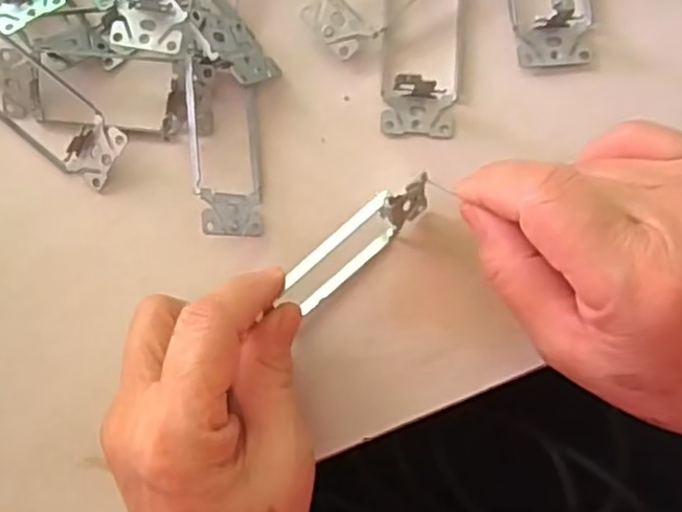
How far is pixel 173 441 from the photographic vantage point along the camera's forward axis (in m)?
0.228

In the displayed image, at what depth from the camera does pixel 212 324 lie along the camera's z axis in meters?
0.241

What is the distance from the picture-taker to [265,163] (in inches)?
12.73

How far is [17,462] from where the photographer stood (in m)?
0.297

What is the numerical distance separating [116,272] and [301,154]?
106 millimetres

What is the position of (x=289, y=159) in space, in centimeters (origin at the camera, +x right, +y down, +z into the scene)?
(-2.6, -4.6, 32.5)

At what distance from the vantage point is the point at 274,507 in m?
0.248

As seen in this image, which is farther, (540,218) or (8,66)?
(8,66)

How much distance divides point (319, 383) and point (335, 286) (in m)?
0.044

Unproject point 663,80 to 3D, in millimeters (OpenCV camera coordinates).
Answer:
(143, -80, 341)

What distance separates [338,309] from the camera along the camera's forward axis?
31.7 centimetres

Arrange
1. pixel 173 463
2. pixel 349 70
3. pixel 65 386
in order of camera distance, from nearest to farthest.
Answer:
1. pixel 173 463
2. pixel 65 386
3. pixel 349 70

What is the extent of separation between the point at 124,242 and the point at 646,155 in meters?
0.219

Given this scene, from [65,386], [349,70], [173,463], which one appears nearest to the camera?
[173,463]

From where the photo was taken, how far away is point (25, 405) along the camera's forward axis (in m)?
0.300

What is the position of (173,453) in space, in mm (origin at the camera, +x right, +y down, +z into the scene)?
(-58, 68, 227)

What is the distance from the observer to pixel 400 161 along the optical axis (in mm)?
329

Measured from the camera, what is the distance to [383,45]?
0.336 metres

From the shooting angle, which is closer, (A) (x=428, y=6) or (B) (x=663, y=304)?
(B) (x=663, y=304)

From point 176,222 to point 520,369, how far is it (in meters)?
0.168

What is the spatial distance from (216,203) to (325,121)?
70 mm

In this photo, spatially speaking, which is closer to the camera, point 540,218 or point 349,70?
point 540,218
